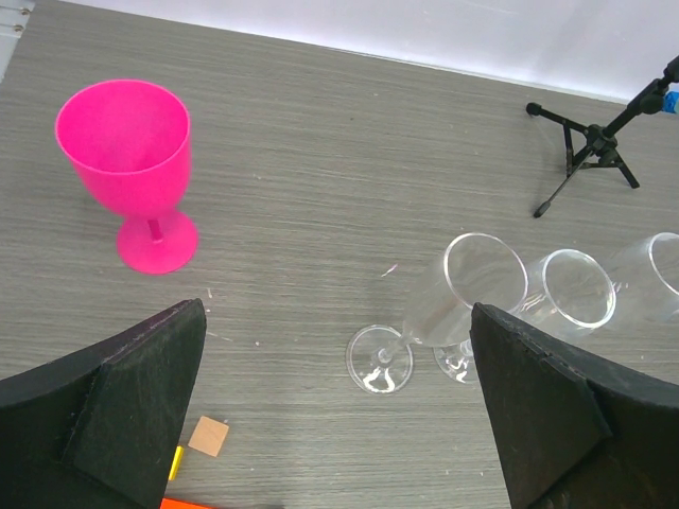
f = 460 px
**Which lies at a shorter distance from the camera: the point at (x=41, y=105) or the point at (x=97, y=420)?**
The point at (x=97, y=420)

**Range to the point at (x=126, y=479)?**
10 cm

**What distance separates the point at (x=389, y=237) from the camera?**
51 cm

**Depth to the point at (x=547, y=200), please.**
56 cm

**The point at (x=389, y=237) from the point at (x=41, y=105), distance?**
40 cm

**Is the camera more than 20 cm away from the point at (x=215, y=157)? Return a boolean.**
True

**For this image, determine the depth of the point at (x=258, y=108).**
55 cm

